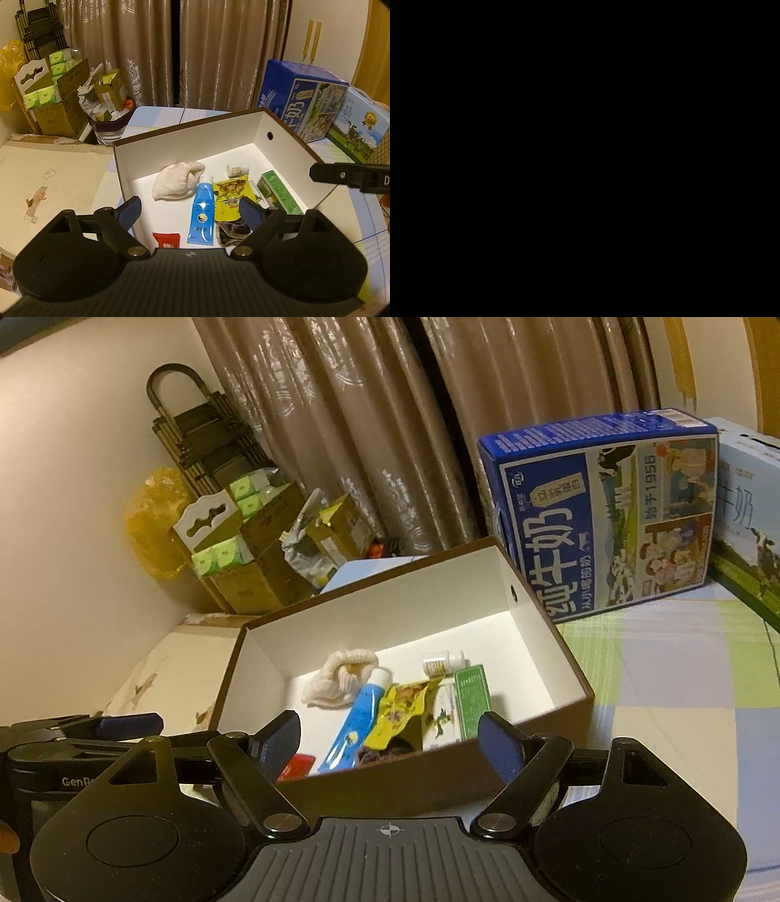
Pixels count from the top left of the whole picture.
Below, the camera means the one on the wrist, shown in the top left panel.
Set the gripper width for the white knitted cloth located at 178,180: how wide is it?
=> I'd estimate 8.9 cm.
